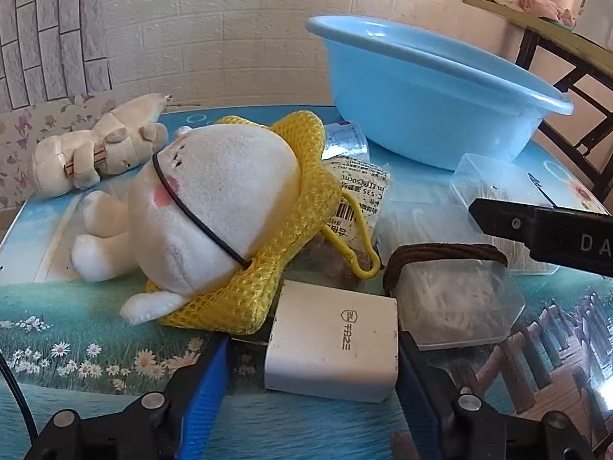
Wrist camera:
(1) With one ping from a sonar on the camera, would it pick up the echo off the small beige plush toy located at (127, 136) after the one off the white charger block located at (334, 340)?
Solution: yes
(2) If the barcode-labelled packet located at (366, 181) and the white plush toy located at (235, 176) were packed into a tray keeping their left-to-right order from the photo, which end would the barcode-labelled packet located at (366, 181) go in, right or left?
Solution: right
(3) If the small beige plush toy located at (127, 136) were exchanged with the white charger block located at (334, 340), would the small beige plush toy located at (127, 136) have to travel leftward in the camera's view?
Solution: no
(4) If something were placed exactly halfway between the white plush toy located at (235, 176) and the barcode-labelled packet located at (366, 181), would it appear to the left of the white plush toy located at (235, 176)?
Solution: no
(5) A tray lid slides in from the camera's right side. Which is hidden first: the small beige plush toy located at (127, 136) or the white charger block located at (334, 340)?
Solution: the white charger block
